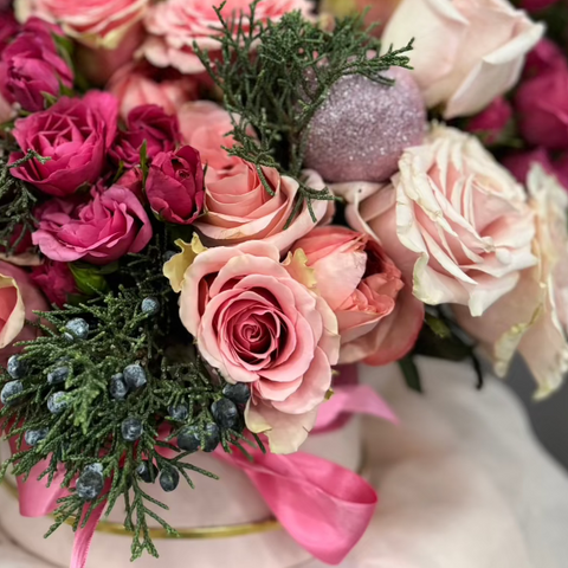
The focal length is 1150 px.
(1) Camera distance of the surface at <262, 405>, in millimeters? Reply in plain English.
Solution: Looking through the camera, the surface at <262, 405> is about 411 mm away.
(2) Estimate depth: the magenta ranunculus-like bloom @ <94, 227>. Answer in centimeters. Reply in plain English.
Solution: The estimated depth of the magenta ranunculus-like bloom @ <94, 227> from the camera is 41.2 cm.
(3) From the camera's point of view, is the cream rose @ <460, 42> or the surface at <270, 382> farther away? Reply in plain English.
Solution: From the camera's viewpoint, the farther of the surface at <270, 382> and the cream rose @ <460, 42> is the cream rose @ <460, 42>.
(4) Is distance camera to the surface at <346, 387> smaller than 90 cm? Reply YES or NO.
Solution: YES.
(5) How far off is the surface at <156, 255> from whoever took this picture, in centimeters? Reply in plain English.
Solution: Looking through the camera, the surface at <156, 255> is about 43.2 cm away.
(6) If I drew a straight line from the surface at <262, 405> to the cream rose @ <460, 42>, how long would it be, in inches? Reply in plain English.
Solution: The 3D distance between the surface at <262, 405> and the cream rose @ <460, 42> comes to 6.7 in.
